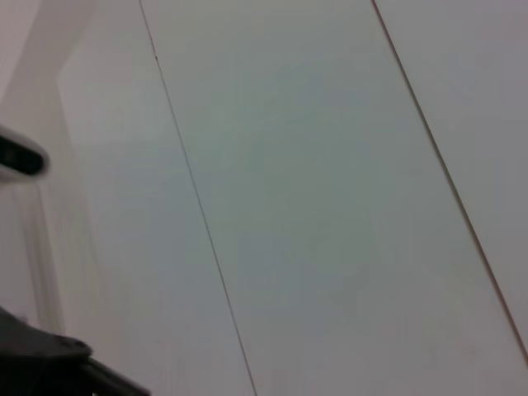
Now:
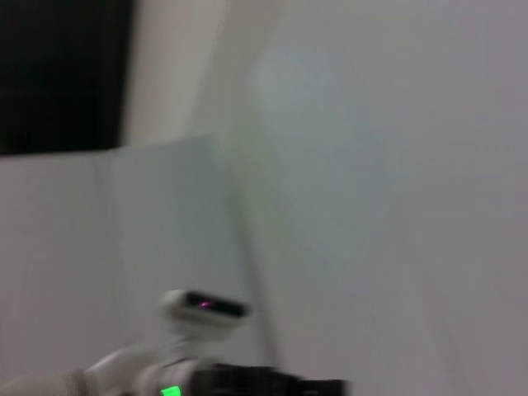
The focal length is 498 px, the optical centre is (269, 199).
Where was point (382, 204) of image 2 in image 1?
[209, 207]
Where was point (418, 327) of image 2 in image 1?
[247, 343]
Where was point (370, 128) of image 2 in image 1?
[194, 122]
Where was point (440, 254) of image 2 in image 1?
[268, 257]
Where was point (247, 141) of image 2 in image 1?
[61, 147]
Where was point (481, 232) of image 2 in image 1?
[308, 228]
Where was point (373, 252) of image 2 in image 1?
[200, 262]
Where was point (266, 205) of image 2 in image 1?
[84, 220]
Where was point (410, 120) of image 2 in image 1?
[235, 111]
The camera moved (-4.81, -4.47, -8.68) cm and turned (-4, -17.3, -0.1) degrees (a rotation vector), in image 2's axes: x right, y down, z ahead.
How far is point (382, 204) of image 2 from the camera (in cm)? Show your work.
Match in image 1: (209, 207)
Lens distortion: small
Without the rotation = (209, 207) rotated by (4, 17.3, 0.1) degrees = (361, 172)
Parallax in y = 172 - 204 = -32 px
Pixels from centre = 172 - 199 = -27 px
Depth = (focal length * move down - pixels from centre * move ahead) / parallax = (498 * (-4.47) - (-27) * (-8.68)) / (-32) = (-2226.06 - 234.36) / (-32) = -2460.42 / (-32) = 76.9 cm
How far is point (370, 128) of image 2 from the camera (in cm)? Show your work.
Match in image 1: (194, 122)
Lens distortion: small
Without the rotation = (194, 122) rotated by (4, 17.3, 0.1) degrees = (346, 86)
Parallax in y = 86 - 128 = -42 px
Pixels from centre = 86 - 199 = -113 px
Depth = (focal length * move down - pixels from centre * move ahead) / parallax = (498 * (-4.47) - (-113) * (-8.68)) / (-42) = (-2226.06 - 980.84) / (-42) = -3206.9 / (-42) = 76.4 cm
